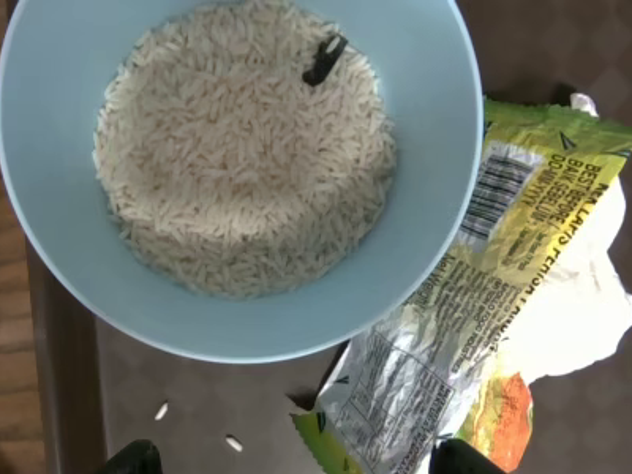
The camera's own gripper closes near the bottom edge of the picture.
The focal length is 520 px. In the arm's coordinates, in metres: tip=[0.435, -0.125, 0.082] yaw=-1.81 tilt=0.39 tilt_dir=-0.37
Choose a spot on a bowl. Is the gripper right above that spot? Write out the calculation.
Bowl: pixel (68, 40)
Spot straight below the gripper: (281, 362)
Error right in the picture: about -0.059 m
Error up in the picture: about 0.096 m
Picture right, in the arm's axes = (cos(yaw), sin(yaw)) = (cos(-1.81), sin(-1.81)) = (-0.237, -0.972)
Picture up, in the arm's axes = (-sin(yaw), cos(yaw)) = (0.972, -0.237)
Move = error right * picture right + error up * picture up = -0.059 * (-0.237, -0.972) + 0.096 * (0.972, -0.237) = (0.107, 0.035) m
Goal = tip + move = (0.435, -0.125) + (0.107, 0.035) = (0.542, -0.090) m
Distance to move = sqrt(0.107^2 + 0.035^2) = 0.113 m
Lined up (within 0.02 m)? 0.113 >= 0.02, so no
